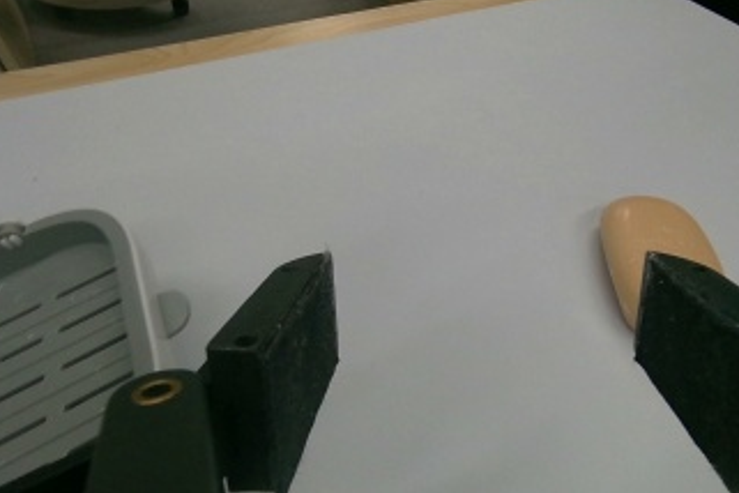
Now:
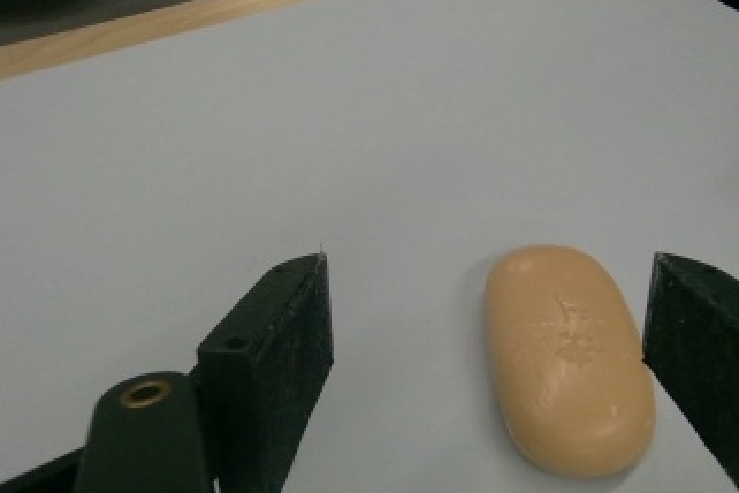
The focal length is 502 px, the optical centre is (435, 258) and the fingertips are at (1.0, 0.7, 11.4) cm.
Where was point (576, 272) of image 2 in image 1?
[666, 220]
